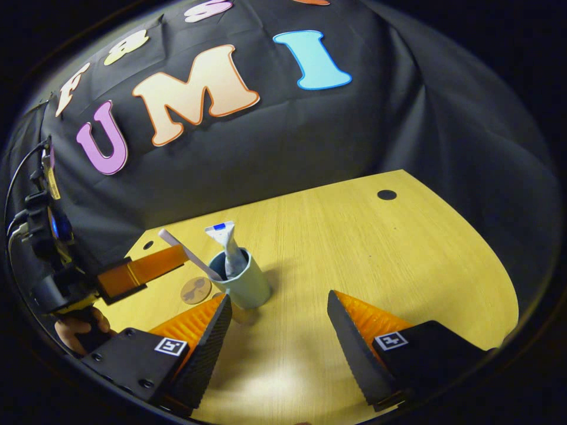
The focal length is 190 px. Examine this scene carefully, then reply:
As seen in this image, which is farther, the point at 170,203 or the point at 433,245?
the point at 170,203

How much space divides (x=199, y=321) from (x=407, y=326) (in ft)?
0.416

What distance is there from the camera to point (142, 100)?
0.365 metres

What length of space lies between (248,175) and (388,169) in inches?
19.20

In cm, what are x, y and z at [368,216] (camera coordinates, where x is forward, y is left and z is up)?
(40.5, -19.7, -1.1)

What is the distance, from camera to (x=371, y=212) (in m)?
0.419

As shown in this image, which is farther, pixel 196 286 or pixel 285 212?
pixel 285 212

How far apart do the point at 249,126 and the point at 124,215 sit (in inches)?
24.56

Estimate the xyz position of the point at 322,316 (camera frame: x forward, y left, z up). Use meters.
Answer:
(0.238, -0.059, -0.175)

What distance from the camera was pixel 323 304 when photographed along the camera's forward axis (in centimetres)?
25.6

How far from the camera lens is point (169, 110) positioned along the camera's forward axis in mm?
417

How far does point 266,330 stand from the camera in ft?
0.785

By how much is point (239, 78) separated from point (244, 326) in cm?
66.3

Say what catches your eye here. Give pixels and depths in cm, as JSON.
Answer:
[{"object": "toothpaste", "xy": [227, 245], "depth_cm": 26.1}, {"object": "cup", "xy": [242, 282], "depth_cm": 24.1}]

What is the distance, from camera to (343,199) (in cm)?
50.2

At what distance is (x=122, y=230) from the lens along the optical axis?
1.932ft

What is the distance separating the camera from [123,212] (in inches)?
22.05

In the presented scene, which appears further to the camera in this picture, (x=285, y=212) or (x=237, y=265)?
(x=285, y=212)
